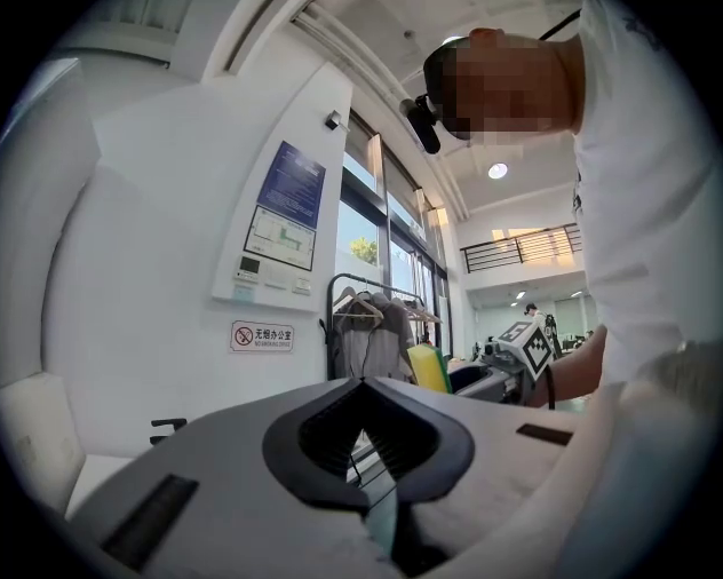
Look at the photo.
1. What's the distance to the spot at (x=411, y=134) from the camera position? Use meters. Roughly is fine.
2.71 m.
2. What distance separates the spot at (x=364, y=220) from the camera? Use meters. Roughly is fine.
1.92 m.
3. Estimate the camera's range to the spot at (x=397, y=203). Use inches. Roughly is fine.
109 in.
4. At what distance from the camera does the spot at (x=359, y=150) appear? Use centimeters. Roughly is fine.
227 cm.
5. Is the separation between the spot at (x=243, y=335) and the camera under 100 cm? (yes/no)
Yes.
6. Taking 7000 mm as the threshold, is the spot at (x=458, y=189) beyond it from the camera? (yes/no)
No.
